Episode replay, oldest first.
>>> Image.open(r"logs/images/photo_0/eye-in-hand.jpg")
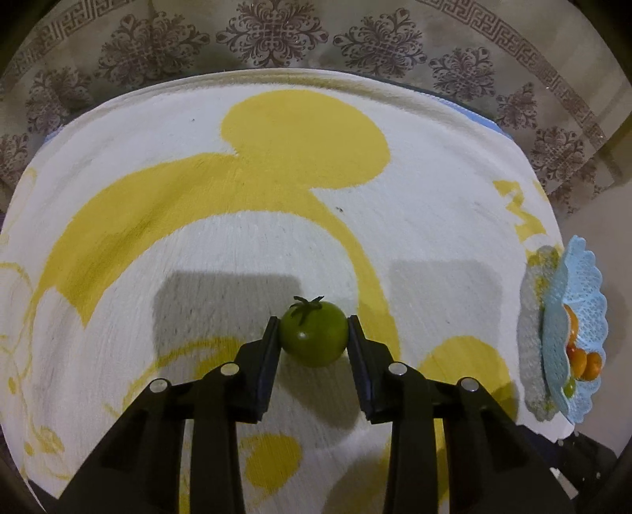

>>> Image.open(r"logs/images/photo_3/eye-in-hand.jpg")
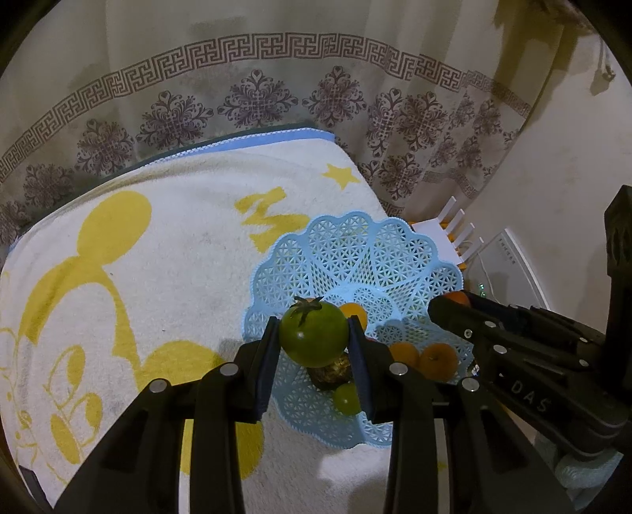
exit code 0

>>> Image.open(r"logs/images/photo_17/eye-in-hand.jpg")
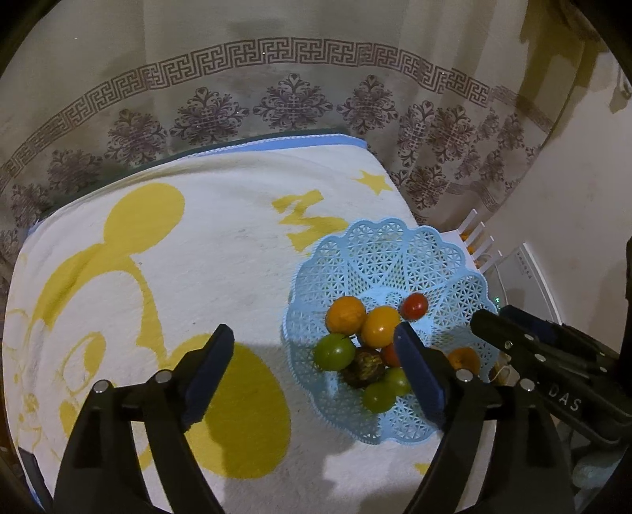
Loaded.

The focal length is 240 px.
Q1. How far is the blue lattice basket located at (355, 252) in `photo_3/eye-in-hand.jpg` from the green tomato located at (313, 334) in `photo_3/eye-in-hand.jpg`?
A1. approximately 16.5 centimetres

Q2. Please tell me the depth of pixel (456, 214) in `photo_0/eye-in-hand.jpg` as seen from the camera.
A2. approximately 19.0 centimetres

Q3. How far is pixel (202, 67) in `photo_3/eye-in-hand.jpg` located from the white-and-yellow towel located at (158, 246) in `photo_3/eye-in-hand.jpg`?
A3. approximately 28.7 centimetres

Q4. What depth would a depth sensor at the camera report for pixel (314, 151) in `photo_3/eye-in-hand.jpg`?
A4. approximately 35.8 centimetres

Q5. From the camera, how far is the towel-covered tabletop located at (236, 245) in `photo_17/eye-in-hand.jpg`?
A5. approximately 27.6 centimetres

